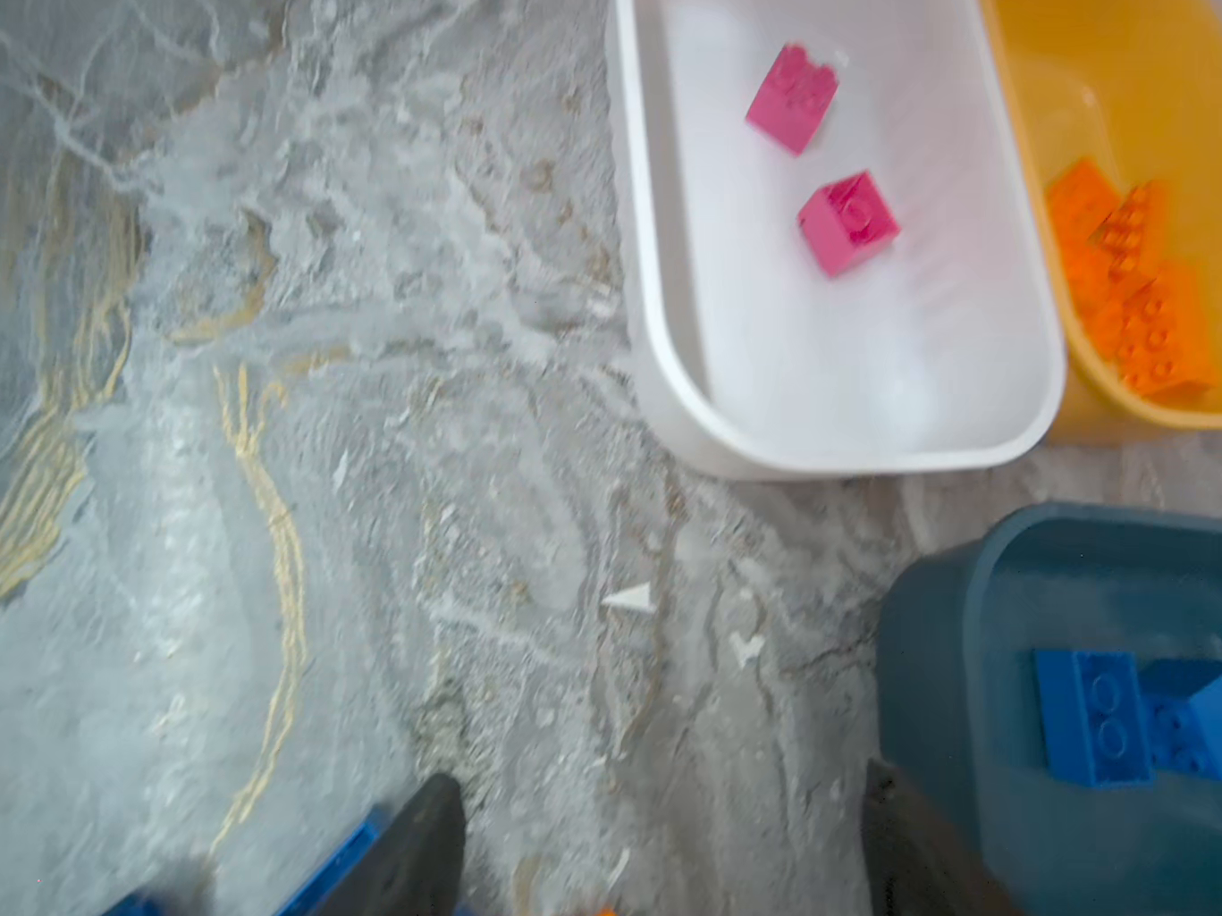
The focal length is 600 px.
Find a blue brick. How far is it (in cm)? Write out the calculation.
Pixel: (1091, 701)
Endpoints: (1042, 722), (1144, 710)
Apparent span = sqrt((1144 - 1042)^2 + (722 - 710)^2) = 103 px
Real span ≈ 4.1 cm
Depth = focal length * real span / apparent span = 600 * 4.1 / 103 = 23.9 cm
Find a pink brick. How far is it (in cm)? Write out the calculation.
Pixel: (794, 98)
Endpoints: (764, 81), (823, 115)
Apparent span = sqrt((823 - 764)^2 + (115 - 81)^2) = 68 px
Real span ≈ 3.1 cm
Depth = focal length * real span / apparent span = 600 * 3.1 / 68 = 27.4 cm
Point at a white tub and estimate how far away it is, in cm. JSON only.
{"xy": [895, 366], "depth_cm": 28.0}
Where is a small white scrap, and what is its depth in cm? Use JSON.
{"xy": [633, 597], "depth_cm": 22.5}
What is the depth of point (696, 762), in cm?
21.8
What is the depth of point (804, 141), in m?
0.29
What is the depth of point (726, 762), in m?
0.22
